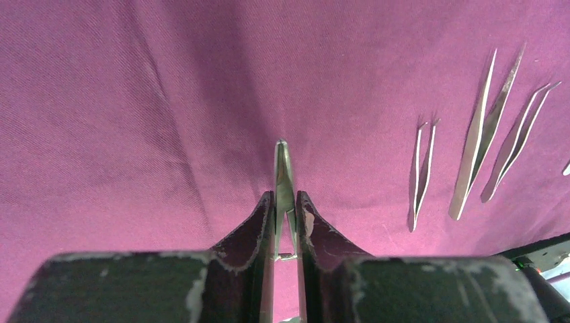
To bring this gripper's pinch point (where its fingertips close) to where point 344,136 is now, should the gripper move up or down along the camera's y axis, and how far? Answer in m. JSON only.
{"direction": "up", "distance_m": 0.032}

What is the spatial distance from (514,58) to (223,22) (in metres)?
0.15

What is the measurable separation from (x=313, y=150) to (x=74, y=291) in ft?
0.42

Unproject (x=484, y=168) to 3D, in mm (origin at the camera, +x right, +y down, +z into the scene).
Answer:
(136, 4, 201)

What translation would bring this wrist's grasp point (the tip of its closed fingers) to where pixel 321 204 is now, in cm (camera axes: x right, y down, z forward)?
(2.2, 0.7, 3.1)

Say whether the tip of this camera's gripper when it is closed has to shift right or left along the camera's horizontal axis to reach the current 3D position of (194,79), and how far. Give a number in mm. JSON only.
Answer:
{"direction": "left", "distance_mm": 36}

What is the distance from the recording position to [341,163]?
0.16m

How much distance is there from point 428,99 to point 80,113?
0.16 meters

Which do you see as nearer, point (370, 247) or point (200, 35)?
point (200, 35)

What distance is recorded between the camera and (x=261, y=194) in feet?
0.53

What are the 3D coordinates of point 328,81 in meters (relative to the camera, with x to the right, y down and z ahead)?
(0.017, -0.037, 0.131)

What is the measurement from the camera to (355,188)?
18.0 cm

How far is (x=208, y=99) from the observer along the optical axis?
12.1cm

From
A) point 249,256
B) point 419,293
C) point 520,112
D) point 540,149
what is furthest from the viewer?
point 540,149

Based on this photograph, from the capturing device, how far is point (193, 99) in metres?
0.12

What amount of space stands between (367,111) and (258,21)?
2.74 inches

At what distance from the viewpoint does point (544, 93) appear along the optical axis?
0.17 meters

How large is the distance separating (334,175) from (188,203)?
81 millimetres

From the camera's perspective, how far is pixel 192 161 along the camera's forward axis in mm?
137

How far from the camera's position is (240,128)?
5.25 inches

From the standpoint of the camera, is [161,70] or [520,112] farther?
[520,112]

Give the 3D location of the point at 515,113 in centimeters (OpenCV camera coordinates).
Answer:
(13.9, -3.0, 17.7)

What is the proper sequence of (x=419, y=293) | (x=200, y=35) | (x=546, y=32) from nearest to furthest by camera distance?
1. (x=419, y=293)
2. (x=200, y=35)
3. (x=546, y=32)

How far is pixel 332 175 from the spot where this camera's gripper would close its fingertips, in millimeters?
34

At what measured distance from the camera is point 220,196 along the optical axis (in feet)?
0.51

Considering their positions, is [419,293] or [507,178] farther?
[507,178]

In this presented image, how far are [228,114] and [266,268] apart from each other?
0.07 meters
